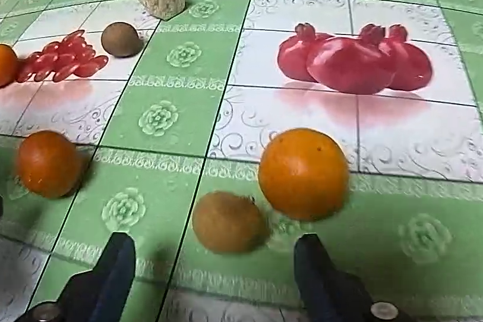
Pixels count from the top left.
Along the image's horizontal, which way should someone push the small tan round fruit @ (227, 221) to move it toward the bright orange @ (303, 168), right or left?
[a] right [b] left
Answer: a
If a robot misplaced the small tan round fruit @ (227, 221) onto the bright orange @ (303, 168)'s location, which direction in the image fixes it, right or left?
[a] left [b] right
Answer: a
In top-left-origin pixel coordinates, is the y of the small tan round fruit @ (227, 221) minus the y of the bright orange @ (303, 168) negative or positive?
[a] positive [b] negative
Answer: a
